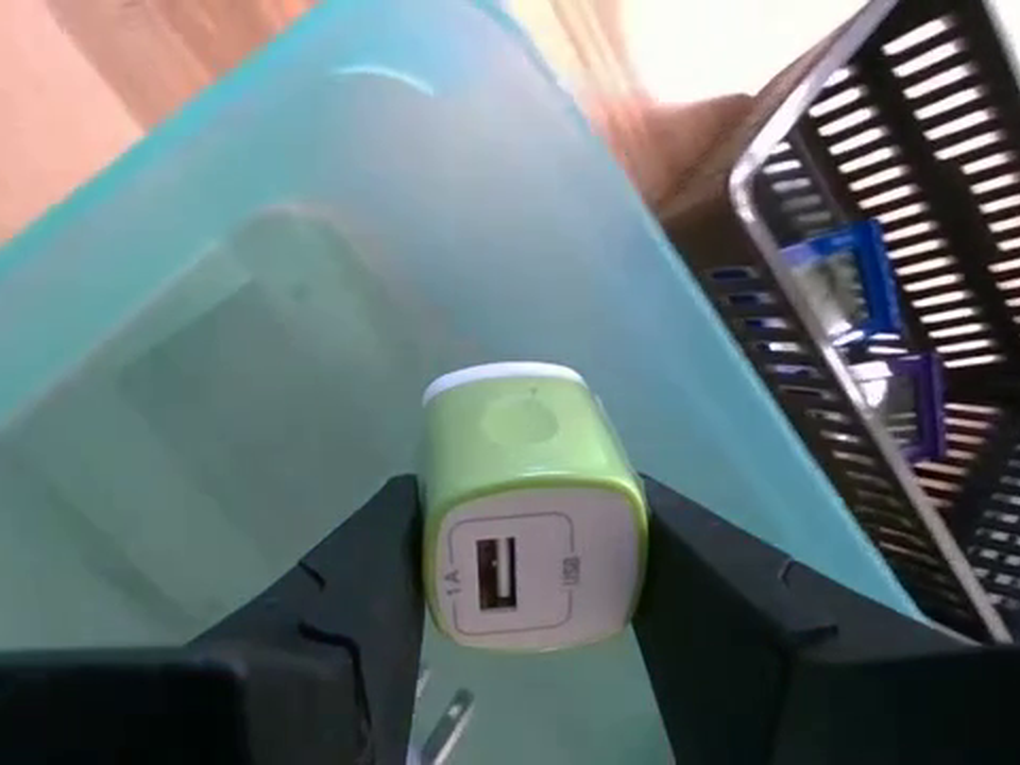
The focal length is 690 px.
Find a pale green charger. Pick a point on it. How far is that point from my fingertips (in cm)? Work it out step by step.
Where the fingertips would meet: pixel (535, 498), depth ≈ 10.9 cm
Pale green charger: pixel (528, 506), depth ≈ 8.5 cm
Forward = object depth − fingertip depth = 8.5 − 10.9 = -2.4 cm
Right of the fingertips ≈ -0.3 cm
Down from the fingertips ≈ -0.3 cm
Distance = √(forward² + right² + down²) = √((-2.4)² + (-0.3)² + (-0.3)²) = 2.4 cm
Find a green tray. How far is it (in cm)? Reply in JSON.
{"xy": [94, 404], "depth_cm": 12.3}
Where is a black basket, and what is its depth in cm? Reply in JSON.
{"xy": [965, 277], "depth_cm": 21.3}
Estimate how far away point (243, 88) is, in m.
0.137
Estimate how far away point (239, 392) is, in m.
0.135
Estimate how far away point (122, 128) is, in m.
0.126
